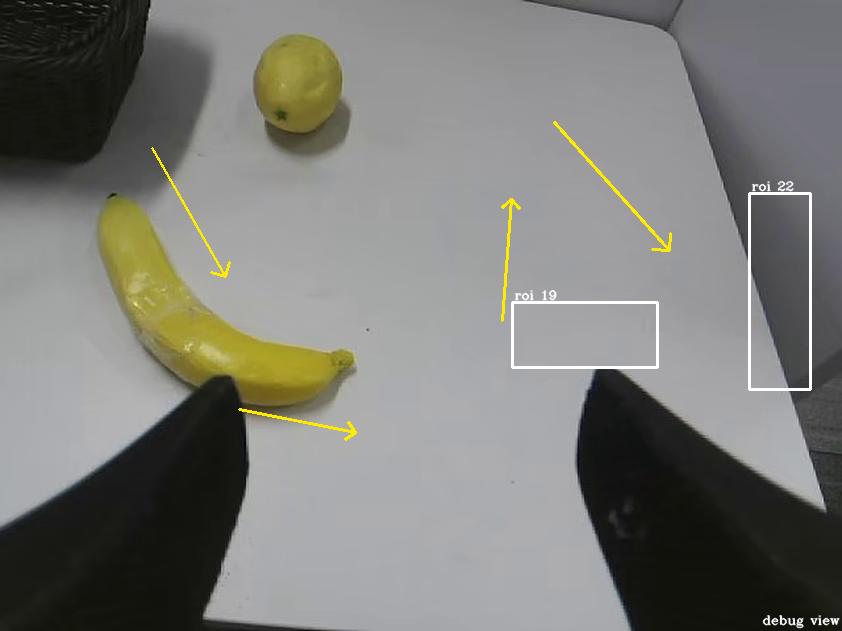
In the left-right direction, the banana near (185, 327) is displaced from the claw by 12.5 centimetres to the left.
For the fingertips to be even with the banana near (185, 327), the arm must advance 22.1 centimetres.
